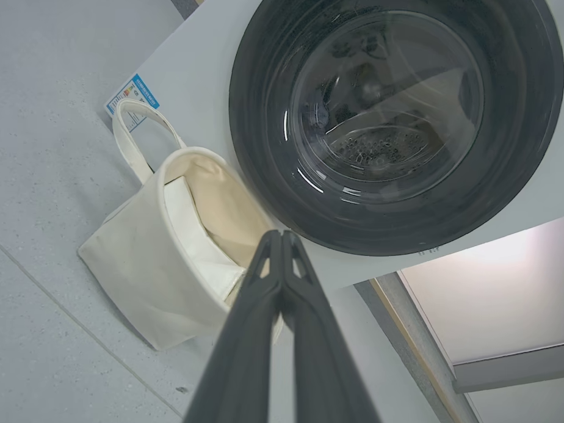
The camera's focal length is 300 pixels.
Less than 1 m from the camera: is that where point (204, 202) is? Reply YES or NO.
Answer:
YES
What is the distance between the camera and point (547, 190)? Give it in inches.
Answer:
It's roughly 17.9 in from the lens.
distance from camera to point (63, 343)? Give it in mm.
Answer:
427 mm, roughly.
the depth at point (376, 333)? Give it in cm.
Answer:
143.1 cm.
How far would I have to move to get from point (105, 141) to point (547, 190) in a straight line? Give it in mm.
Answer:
It's about 821 mm.
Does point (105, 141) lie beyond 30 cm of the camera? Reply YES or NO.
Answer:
YES
